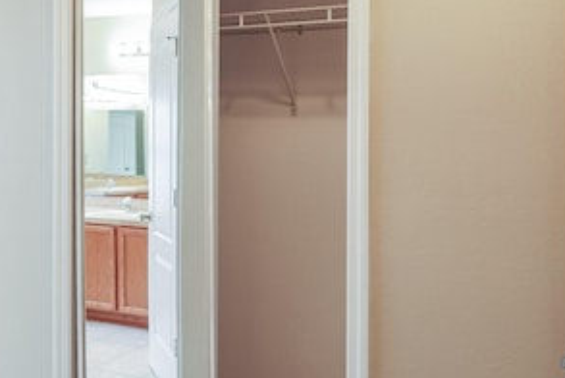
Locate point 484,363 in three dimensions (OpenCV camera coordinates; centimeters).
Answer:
(48, 42, 133)

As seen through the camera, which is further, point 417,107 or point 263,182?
point 263,182

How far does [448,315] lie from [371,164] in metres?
0.41

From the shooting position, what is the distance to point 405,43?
1.43 metres

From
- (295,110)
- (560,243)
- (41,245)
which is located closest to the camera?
(560,243)

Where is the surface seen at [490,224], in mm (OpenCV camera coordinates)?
(491, 86, 1344)

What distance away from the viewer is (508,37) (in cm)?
134

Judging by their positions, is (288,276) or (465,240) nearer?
(465,240)

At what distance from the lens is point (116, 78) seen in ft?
8.77

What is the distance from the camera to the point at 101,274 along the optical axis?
2.08 meters

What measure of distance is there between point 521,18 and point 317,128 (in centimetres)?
96

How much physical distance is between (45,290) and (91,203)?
355mm

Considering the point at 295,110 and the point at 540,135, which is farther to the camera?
the point at 295,110

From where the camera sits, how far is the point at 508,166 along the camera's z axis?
4.38 ft

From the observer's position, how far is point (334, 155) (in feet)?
7.09

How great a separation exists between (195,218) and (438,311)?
788 millimetres

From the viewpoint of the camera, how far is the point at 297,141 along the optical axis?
2207 millimetres

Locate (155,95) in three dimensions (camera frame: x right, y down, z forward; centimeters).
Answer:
(-44, -32, 209)

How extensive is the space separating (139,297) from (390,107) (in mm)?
1245

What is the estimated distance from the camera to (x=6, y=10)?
1.96m

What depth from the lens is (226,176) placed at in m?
2.31

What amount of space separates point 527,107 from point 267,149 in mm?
1112

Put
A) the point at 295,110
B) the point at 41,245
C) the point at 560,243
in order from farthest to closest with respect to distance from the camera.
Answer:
1. the point at 295,110
2. the point at 41,245
3. the point at 560,243
